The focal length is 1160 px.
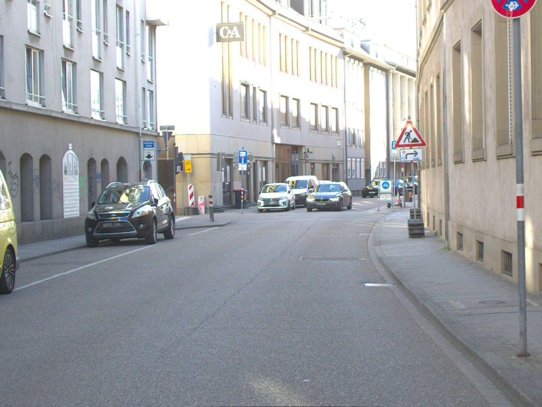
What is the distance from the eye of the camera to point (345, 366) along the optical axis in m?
9.86

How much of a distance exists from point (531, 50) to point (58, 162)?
20.1m

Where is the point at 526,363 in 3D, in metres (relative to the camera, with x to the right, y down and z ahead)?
(2.08, 1.29, 9.45)

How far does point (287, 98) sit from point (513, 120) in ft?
191

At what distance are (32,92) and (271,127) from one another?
135ft

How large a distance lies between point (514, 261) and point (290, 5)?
62.3 meters

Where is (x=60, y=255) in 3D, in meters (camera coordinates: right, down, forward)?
(-4.95, 1.22, 27.28)

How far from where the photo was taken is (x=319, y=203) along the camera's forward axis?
57.8m

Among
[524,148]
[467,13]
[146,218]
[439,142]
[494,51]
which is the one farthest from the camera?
[439,142]

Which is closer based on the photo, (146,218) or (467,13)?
(467,13)

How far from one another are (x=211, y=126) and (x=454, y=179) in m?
32.9

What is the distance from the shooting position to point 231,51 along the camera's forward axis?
201 ft

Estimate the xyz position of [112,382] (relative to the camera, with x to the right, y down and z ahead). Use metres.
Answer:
(-1.22, 1.37, 8.97)

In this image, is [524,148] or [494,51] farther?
[494,51]

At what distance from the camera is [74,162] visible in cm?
3394

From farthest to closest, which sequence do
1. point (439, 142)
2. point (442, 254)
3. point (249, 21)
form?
point (249, 21)
point (439, 142)
point (442, 254)

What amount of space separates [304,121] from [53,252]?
2056 inches

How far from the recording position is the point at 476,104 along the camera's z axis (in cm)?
2081

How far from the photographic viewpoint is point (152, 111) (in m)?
44.3

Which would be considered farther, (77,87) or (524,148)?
(77,87)

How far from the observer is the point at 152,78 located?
4447cm

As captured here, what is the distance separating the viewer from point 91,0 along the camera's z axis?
3618 cm

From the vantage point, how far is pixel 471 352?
10.5m
